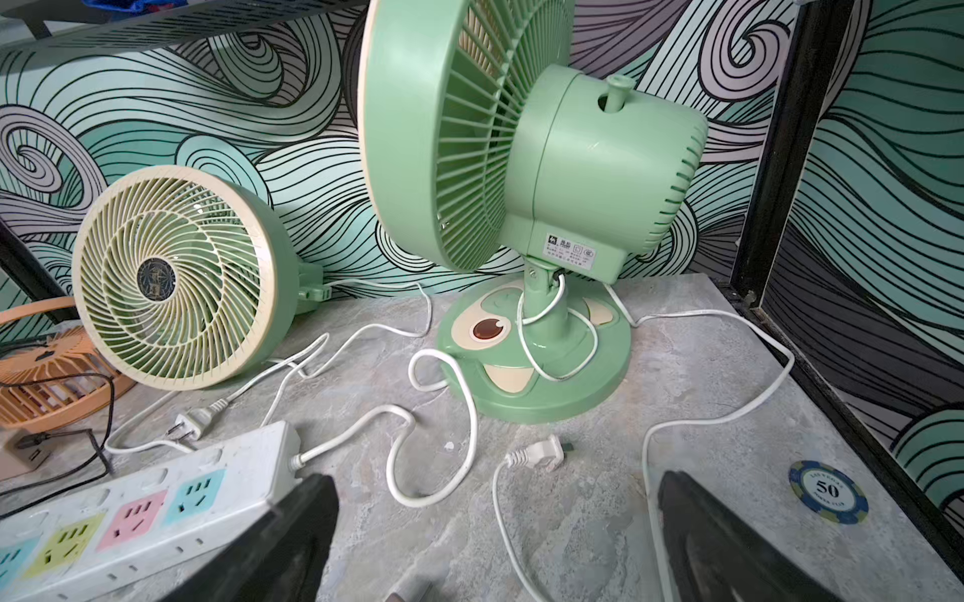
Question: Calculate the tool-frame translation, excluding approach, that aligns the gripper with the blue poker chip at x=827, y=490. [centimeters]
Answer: right by 24cm; down by 14cm

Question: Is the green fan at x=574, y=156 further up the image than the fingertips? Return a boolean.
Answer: true

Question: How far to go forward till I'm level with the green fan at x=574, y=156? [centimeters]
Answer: approximately 17cm

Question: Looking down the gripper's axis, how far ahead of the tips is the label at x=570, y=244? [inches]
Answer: approximately 8in

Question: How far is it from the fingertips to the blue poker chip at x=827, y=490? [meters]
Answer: approximately 0.29m

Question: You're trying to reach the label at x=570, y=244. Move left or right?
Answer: right

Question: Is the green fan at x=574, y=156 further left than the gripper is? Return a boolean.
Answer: false

